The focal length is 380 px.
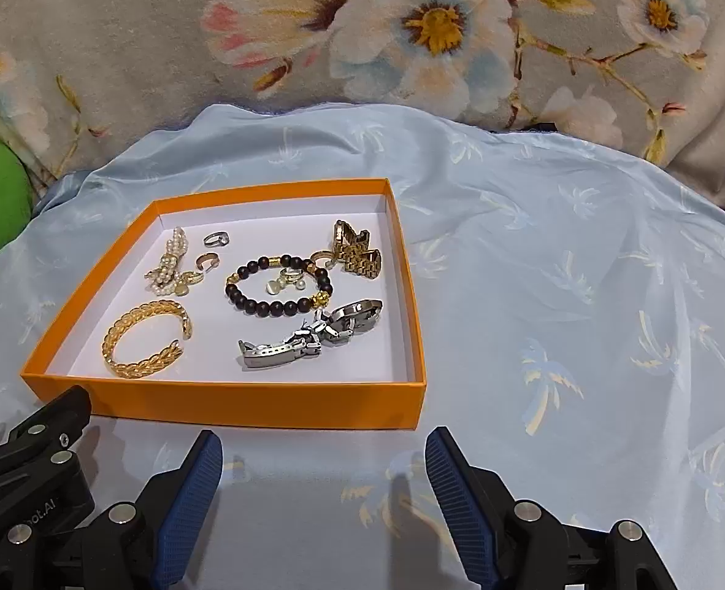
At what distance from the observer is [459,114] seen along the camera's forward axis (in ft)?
1.42

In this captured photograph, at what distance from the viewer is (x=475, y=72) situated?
38.8cm

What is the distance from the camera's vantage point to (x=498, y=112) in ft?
1.41

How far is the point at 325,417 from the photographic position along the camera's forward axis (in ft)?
0.49

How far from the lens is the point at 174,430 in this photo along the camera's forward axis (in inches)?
5.98

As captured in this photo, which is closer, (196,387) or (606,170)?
(196,387)

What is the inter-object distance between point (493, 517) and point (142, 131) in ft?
1.81

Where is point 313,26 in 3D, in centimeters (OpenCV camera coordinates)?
(-4.5, -30.6, 34.9)

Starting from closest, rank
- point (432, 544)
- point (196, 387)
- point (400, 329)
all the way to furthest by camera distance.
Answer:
point (432, 544) → point (196, 387) → point (400, 329)

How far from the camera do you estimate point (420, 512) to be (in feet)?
0.41

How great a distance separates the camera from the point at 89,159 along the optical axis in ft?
1.43

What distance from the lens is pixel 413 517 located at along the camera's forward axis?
123mm

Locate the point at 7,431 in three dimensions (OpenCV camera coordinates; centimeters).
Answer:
(-20.8, 7.3, 13.8)

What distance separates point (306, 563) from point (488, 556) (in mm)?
76

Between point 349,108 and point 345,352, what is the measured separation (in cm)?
29.4

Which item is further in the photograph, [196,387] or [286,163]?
[286,163]

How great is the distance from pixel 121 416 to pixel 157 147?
1.158ft

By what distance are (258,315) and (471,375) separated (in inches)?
4.89

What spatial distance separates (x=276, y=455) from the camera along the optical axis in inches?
5.69

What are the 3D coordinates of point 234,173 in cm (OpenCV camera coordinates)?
(-13.1, -13.1, 37.2)

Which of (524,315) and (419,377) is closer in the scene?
(419,377)

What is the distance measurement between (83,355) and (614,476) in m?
0.30

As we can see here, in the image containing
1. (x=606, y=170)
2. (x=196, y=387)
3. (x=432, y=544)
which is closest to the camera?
(x=432, y=544)
